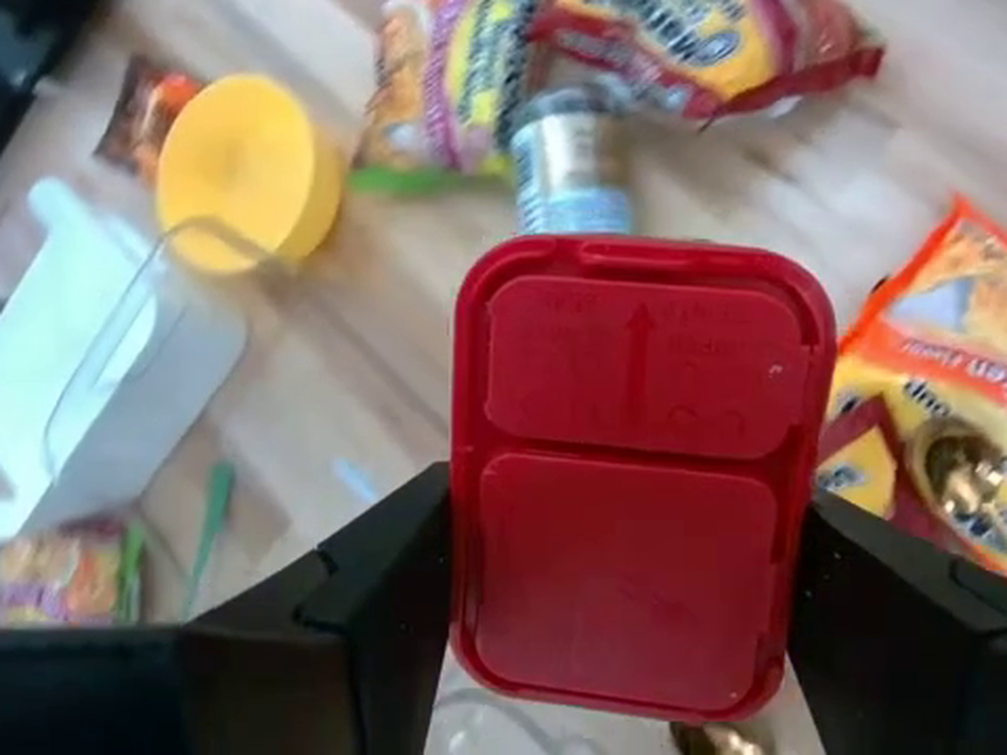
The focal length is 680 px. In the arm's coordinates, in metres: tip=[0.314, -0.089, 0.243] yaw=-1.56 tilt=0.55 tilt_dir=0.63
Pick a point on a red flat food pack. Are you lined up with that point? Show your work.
Red flat food pack: at (634, 472)
Spot straight below the gripper: (615, 495)
Gap right in the picture ~ 0.007 m
Gap up in the picture ~ 0.005 m
Picture right, in the arm's axes = (cos(yaw), sin(yaw)) = (cos(-1.56), sin(-1.56)) = (0.011, -1.000)
Picture up, in the arm's axes = (-sin(yaw), cos(yaw)) = (1.000, 0.011)
Move = gap right * picture right + gap up * picture up = 0.007 * (0.011, -1.000) + 0.005 * (1.000, 0.011) = (0.005, -0.007) m
Target = tip + move = (0.314, -0.089) + (0.005, -0.007) = (0.319, -0.096) m
Length of the move = sqrt(0.005**2 + (-0.007)**2) = 0.009 m
Lined up (within 0.02 m)? 0.009 < 0.02, so yes
